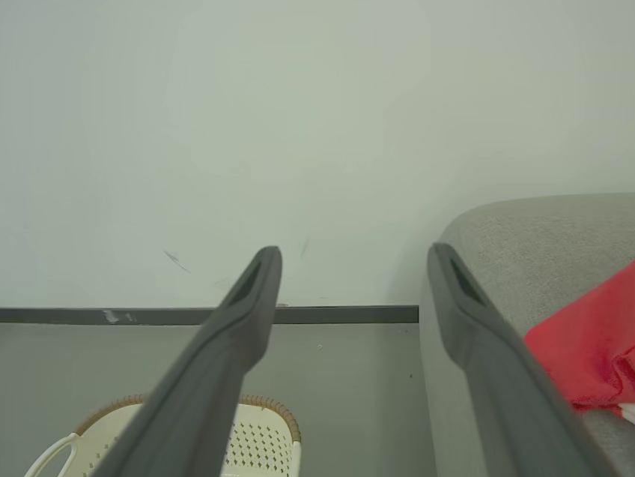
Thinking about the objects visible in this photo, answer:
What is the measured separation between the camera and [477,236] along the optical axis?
15.52 inches

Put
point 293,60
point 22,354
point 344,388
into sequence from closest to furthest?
1. point 293,60
2. point 344,388
3. point 22,354

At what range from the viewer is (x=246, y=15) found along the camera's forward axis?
47.0cm

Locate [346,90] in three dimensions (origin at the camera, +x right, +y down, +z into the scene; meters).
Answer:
(0.040, -0.200, 0.505)

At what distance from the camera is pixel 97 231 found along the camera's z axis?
72.0cm

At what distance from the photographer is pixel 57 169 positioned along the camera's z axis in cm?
65.3

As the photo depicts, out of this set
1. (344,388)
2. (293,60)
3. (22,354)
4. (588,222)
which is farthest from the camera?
(22,354)

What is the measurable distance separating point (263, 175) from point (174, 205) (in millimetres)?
179

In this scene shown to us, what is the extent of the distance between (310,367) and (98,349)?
46.4cm

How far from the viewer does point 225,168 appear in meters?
0.60

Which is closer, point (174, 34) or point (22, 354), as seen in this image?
point (174, 34)

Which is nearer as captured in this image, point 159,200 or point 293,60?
point 293,60

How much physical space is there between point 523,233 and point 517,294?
0.09 m

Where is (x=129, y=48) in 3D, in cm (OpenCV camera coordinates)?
(-25.6, -25.9, 51.7)

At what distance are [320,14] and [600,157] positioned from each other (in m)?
0.42

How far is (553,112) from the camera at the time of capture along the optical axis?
477 millimetres

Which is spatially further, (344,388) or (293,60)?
(344,388)

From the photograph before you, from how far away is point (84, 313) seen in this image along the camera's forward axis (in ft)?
2.83

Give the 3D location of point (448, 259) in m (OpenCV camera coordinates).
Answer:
(0.035, 0.006, 0.098)

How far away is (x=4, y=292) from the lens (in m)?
0.87

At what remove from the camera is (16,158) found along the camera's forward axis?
25.65 inches

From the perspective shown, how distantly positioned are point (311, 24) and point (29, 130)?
1.620 feet

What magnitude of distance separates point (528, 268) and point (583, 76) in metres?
0.30
